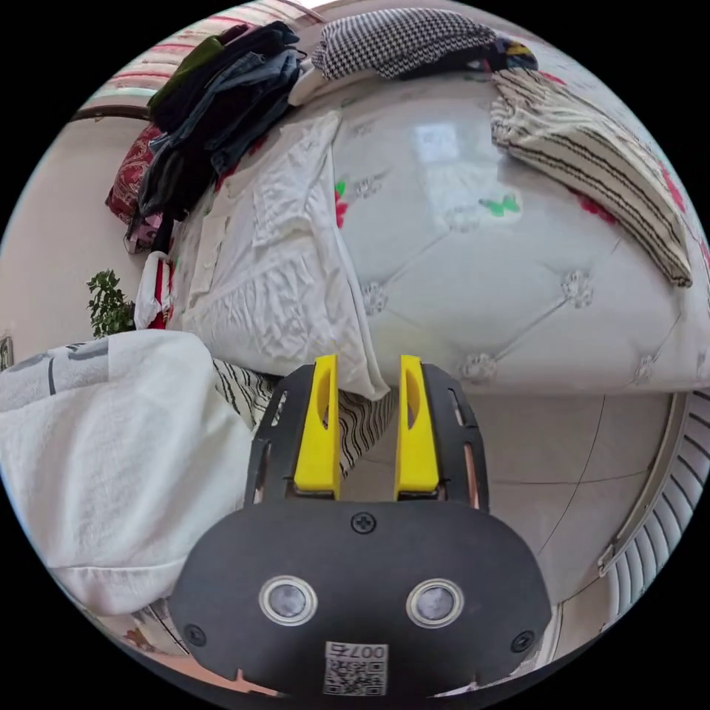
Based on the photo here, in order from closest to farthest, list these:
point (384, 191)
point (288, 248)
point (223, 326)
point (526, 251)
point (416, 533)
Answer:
1. point (416, 533)
2. point (526, 251)
3. point (384, 191)
4. point (288, 248)
5. point (223, 326)

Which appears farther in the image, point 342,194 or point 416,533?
point 342,194

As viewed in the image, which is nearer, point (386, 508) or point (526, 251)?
point (386, 508)

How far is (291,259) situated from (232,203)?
0.340m

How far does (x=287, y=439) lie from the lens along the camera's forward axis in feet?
0.234

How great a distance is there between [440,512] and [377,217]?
0.239 meters

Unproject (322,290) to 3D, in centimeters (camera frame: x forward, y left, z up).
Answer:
(21.8, 3.3, 7.7)

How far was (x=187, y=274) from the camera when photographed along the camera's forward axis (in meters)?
0.495

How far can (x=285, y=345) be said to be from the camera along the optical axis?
9.84 inches

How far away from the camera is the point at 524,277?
129 mm

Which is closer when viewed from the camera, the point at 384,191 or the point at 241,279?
the point at 384,191

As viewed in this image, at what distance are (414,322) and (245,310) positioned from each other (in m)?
0.249

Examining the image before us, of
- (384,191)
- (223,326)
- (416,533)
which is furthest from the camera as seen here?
(223,326)

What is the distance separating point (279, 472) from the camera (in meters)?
0.061

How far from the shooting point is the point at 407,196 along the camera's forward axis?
17.2 centimetres

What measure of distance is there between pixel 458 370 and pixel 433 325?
0.047 metres

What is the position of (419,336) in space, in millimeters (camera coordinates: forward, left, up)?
(182, -60, 22)

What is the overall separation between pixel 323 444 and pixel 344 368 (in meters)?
0.146

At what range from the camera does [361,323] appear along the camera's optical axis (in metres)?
0.202

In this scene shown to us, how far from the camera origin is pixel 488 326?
0.150 meters

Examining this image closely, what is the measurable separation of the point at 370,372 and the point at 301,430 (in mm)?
142

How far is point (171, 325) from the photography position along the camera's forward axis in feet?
1.875

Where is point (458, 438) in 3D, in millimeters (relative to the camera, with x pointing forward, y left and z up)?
(68, -38, -28)
